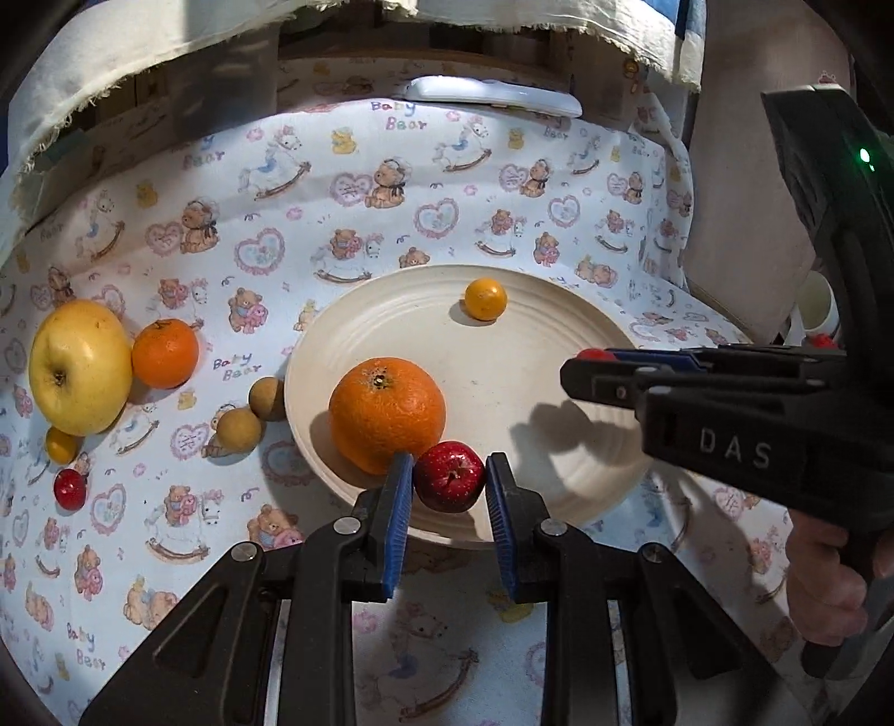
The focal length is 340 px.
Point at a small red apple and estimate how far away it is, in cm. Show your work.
Pixel: (450, 476)
Edges: (448, 440), (448, 513)
Size in the image = 513 − 440 = 73 px
Actual size ≈ 2.5 cm
Depth = focal length × actual size ÷ size in the image = 340 × 2.5 ÷ 73 = 11.6 cm
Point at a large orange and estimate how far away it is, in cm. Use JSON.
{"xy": [387, 414], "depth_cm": 12.7}
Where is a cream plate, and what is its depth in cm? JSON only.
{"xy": [565, 347], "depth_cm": 21.5}
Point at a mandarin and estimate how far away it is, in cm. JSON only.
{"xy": [165, 353], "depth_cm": 16.1}
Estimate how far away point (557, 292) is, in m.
0.227
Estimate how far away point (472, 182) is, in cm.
23.4
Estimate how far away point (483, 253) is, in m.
0.280
